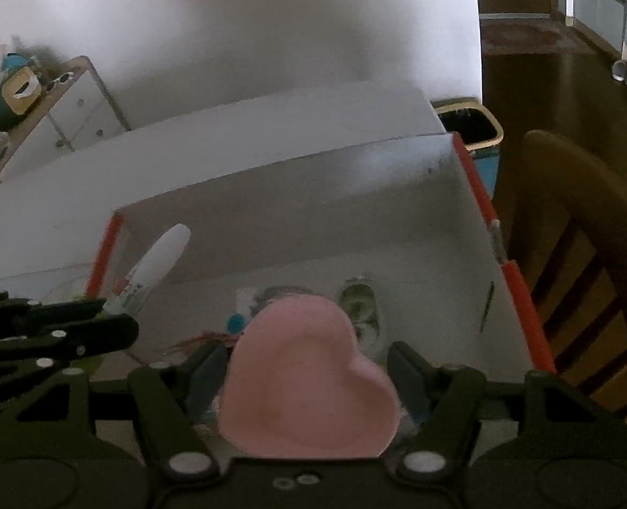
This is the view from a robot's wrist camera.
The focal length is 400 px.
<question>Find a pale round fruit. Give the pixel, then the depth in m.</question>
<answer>There isn't a pale round fruit in this view.</answer>
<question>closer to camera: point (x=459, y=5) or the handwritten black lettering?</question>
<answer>I can't tell, because I don't see any handwritten black lettering.</answer>
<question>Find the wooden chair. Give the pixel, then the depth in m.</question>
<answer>(x=600, y=266), 0.30m</answer>
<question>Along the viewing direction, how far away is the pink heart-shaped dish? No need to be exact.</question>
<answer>I'd estimate 0.12m.</answer>
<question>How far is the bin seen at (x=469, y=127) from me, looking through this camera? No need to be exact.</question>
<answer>Roughly 1.08m.</answer>
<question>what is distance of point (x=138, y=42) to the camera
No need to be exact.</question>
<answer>It's roughly 1.00m from the lens.</answer>
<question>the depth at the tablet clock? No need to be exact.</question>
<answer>I can't spot any tablet clock.</answer>
